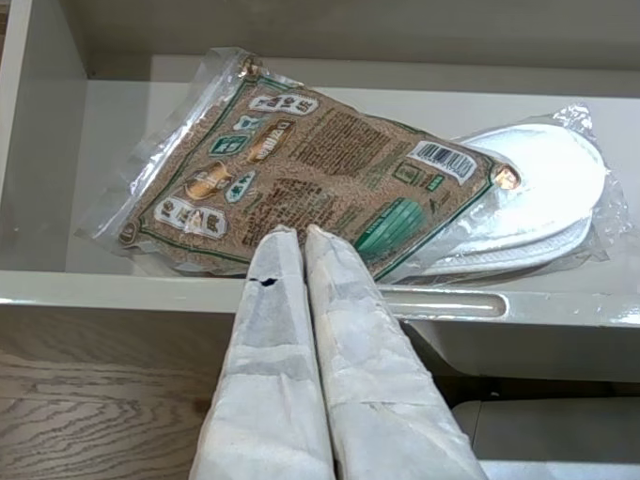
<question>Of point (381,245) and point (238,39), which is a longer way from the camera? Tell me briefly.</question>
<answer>Farther: point (238,39)</answer>
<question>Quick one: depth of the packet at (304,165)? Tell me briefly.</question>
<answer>About 51.7 centimeters.</answer>
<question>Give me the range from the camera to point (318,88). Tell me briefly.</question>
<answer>Around 62.6 centimeters.</answer>
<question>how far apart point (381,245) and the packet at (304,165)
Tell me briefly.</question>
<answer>Approximately 10.5 centimeters.</answer>
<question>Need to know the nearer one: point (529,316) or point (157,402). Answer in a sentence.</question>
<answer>Point (529,316) is nearer.</answer>
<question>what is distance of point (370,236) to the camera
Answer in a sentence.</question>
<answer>The depth is 45.6 centimeters.</answer>
